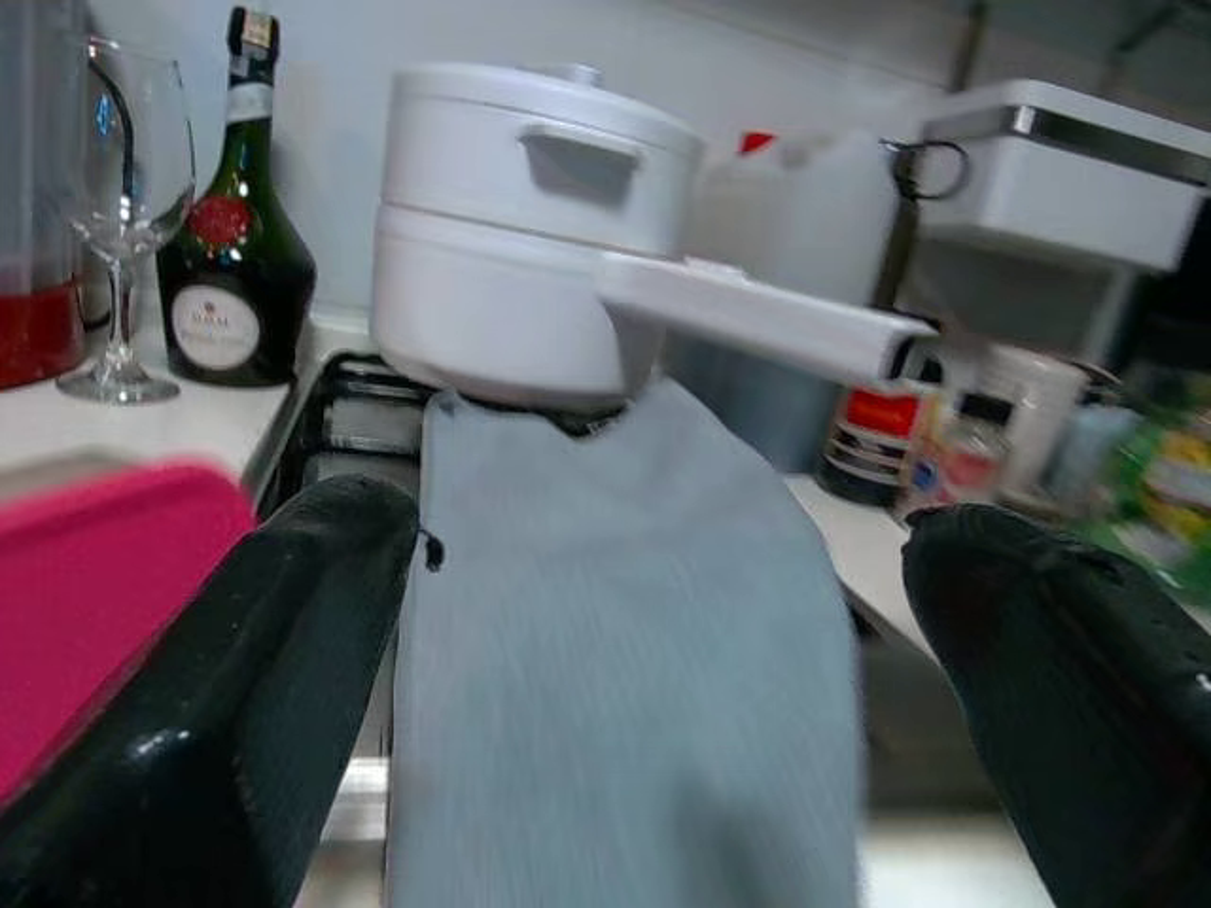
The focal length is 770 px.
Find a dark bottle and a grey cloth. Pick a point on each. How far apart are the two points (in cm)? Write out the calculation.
Dark bottle: pixel (237, 269), depth ~ 49.9 cm
Grey cloth: pixel (629, 727), depth ~ 18.6 cm
Difference in the image plane ~ 30.8 cm
Depth difference = 49.9 - 18.6 = 31.3 cm
Total distance = sqrt(difference in the image plane**2 + depth difference**2) = sqrt(30.8**2 + 31.3**2) = 43.9 cm
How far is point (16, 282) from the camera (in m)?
0.434
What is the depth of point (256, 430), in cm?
45.4
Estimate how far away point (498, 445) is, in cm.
34.0
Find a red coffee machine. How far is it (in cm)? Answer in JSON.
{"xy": [40, 86], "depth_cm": 42.5}
